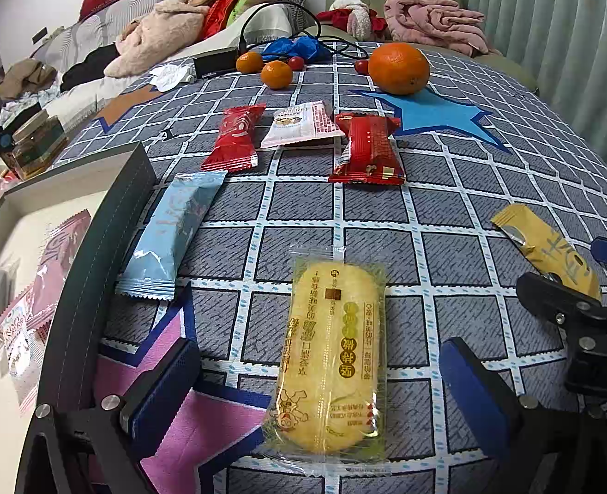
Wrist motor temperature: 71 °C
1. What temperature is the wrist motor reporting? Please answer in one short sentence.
The wrist motor is reporting 71 °C.
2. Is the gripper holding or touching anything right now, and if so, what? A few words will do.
Nothing, it's empty
3. What distance separates the white-pink packet seen at (x=305, y=123) from the camera? Round it. Say it as you would aloud.
nineteen centimetres
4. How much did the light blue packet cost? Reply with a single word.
Unknown
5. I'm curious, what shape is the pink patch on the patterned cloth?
The pink patch is shaped like a star.
6. Pick the farther one: the yellow cake packet seen at (x=330, y=356) or the dark box seen at (x=109, y=232).
the dark box
